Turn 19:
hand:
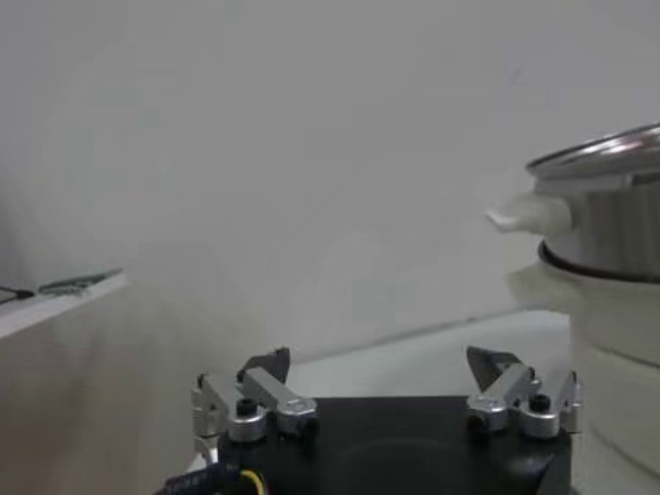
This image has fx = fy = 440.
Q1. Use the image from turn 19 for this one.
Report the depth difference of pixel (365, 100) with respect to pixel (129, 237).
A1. around -9.3 centimetres

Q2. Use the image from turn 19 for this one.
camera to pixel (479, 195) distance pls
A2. around 61.1 centimetres

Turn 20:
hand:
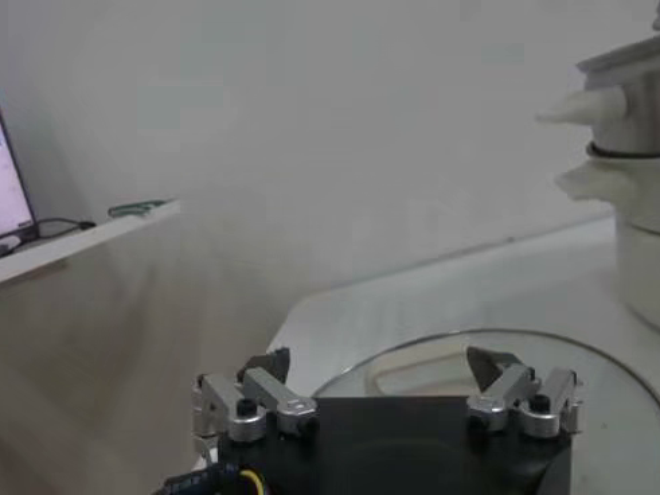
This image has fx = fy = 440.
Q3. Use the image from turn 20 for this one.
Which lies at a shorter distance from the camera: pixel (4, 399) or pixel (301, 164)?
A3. pixel (301, 164)

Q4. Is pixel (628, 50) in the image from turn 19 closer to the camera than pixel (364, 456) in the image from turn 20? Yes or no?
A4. no

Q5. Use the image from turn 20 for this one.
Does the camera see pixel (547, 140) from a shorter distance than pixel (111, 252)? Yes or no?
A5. yes

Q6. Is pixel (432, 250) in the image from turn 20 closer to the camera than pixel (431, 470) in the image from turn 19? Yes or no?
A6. no

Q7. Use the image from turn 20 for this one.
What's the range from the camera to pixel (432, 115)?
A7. around 63.1 centimetres

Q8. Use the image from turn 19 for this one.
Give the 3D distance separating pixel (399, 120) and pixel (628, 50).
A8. around 30.8 centimetres

